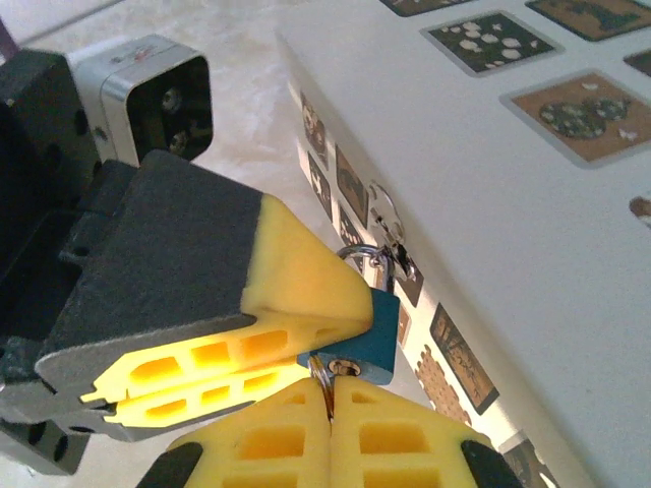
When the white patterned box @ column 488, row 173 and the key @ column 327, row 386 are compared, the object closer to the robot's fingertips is the key.
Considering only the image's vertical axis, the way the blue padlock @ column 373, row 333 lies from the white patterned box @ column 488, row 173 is down.
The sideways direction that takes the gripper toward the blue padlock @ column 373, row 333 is right.
